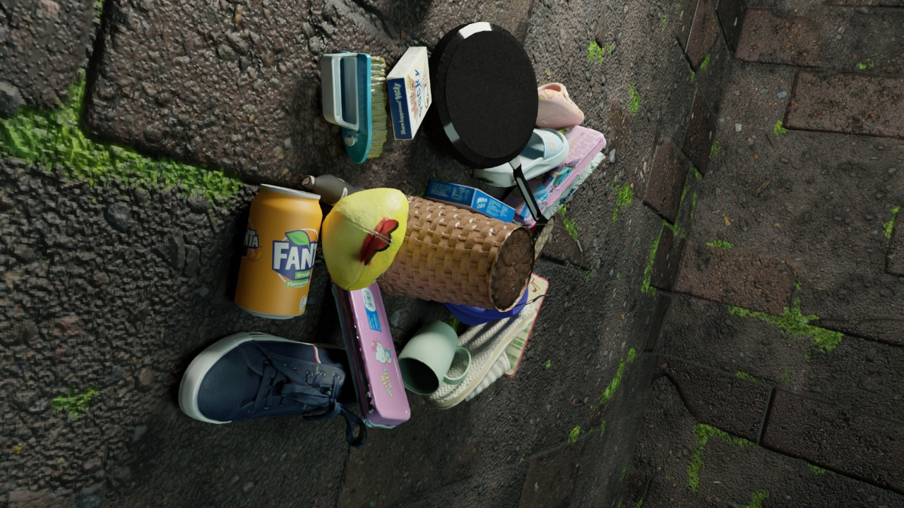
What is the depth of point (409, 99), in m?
0.852
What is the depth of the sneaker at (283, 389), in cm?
78.7
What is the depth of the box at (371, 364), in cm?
85.3
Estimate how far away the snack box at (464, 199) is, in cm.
106.5
